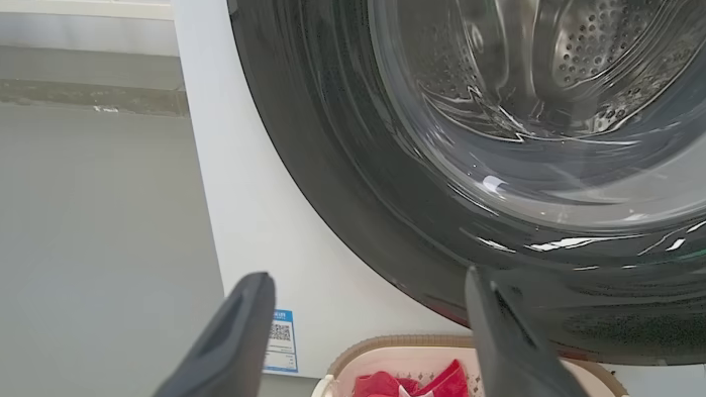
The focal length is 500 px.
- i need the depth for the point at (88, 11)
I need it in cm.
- The camera is 116.9 cm from the point at (88, 11).
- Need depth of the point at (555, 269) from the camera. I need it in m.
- It's about 0.403 m away.
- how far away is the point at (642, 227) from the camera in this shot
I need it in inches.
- It's roughly 15.7 in from the lens.
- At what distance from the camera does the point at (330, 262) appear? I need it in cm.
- Its depth is about 48.8 cm.
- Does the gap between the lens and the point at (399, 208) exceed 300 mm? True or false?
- true
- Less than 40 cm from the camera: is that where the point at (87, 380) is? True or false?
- false
